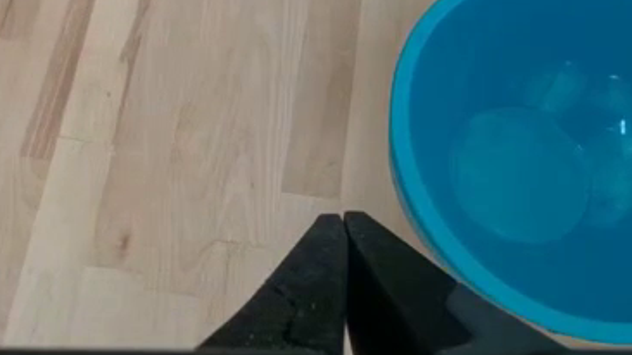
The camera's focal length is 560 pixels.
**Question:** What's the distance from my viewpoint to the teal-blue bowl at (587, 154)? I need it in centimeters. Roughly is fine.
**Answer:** 28

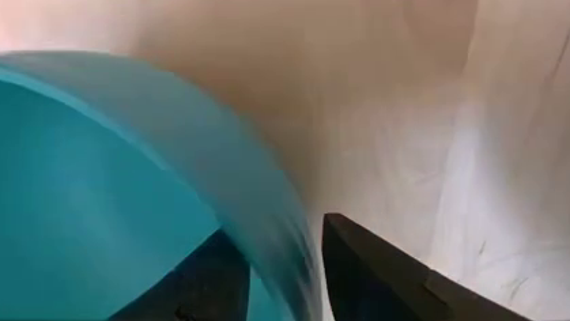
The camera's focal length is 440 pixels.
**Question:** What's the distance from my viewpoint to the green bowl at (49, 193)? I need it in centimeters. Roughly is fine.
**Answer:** 17

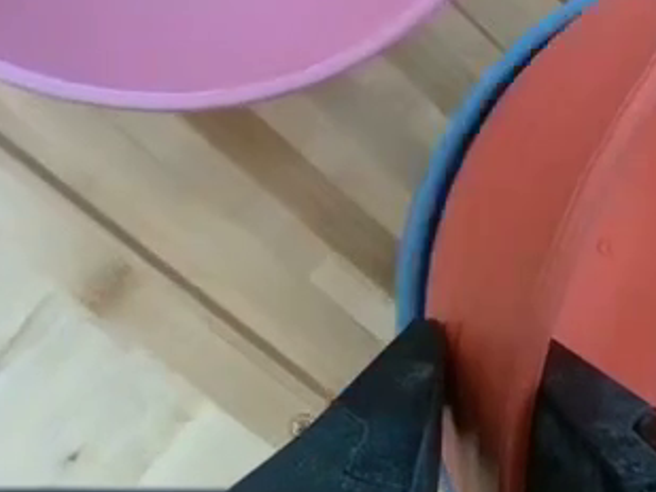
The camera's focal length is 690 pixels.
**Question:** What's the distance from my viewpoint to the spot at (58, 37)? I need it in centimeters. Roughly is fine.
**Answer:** 14

